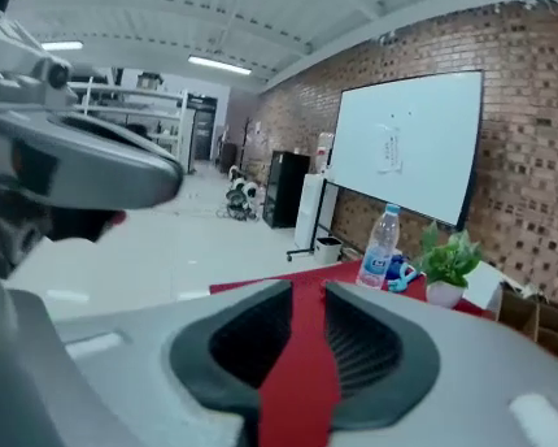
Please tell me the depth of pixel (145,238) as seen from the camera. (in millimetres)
Roughly 2020 millimetres.
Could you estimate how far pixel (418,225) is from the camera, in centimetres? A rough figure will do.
Roughly 133 centimetres.
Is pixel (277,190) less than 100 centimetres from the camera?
No.
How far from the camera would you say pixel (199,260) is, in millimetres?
Roughly 1918 millimetres.
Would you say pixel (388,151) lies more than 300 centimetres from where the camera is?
No.
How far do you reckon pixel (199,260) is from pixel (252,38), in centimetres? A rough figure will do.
Roughly 364 centimetres.
